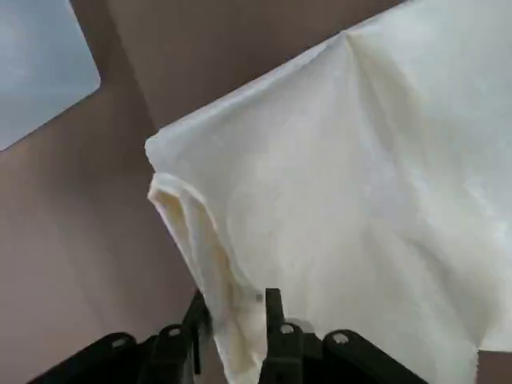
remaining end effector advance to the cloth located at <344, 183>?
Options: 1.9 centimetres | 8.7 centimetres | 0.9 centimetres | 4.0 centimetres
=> 8.7 centimetres
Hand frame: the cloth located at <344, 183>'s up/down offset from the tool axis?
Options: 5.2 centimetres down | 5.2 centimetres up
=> 5.2 centimetres up
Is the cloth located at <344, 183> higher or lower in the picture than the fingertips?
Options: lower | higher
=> higher
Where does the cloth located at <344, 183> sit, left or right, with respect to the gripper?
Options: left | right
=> right
